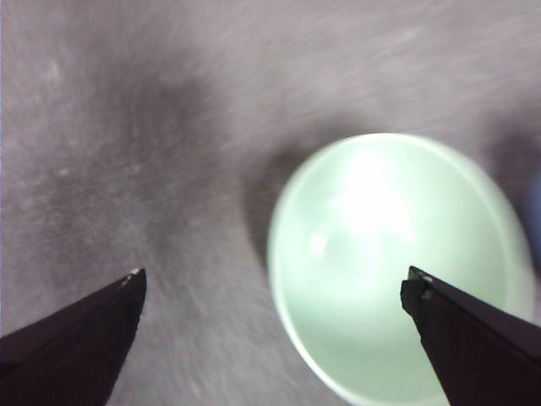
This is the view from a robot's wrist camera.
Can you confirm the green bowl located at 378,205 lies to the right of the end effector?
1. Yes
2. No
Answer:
1
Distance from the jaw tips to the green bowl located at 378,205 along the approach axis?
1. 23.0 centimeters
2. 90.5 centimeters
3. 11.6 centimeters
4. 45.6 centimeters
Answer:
3
